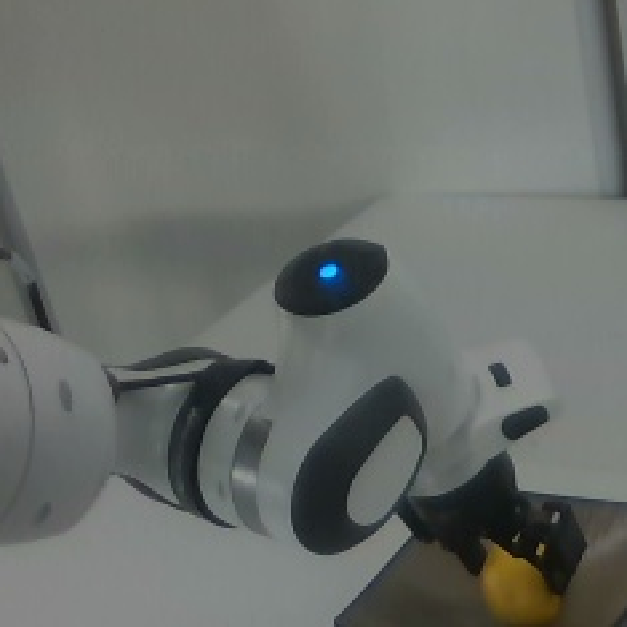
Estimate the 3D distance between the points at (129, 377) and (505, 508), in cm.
28.1
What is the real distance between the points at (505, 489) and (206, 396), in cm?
22.9
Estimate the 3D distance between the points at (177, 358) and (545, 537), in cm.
27.7
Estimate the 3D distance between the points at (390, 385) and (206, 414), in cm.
11.0
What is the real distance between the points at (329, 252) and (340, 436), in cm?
11.2
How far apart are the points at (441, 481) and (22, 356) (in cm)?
36.3
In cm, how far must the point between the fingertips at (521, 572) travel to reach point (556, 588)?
4.3
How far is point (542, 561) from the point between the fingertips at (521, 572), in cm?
6.9
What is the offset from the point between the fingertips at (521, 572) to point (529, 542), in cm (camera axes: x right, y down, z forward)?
0.4, -2.2, -7.2
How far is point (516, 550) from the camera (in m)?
1.134
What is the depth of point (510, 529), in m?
1.121
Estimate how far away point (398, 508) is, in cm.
116.7
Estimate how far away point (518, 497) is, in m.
1.110
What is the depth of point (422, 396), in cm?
97.7
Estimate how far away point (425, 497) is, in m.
1.068
